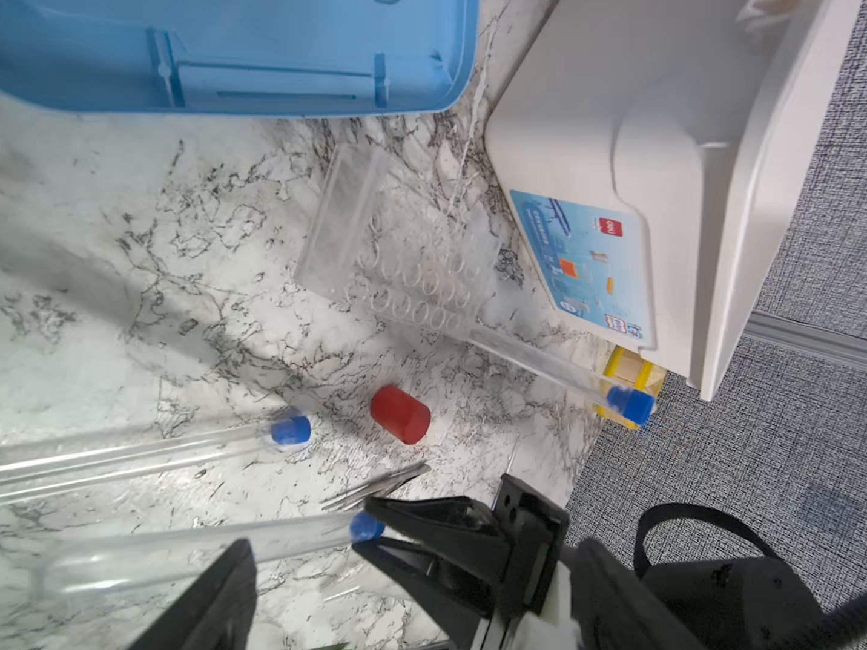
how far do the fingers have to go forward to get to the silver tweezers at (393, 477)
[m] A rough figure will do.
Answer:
0.20 m
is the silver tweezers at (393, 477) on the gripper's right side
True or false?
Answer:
false
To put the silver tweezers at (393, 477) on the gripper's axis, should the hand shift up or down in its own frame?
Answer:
down
